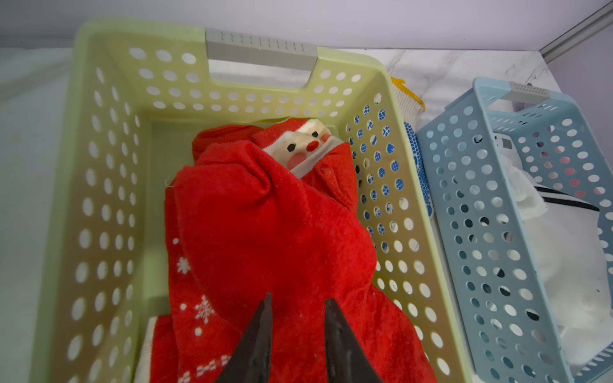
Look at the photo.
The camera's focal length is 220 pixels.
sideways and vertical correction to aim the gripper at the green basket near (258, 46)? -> Left: 3.0cm; up: 10.3cm
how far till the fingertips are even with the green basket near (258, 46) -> Roughly 11.4cm
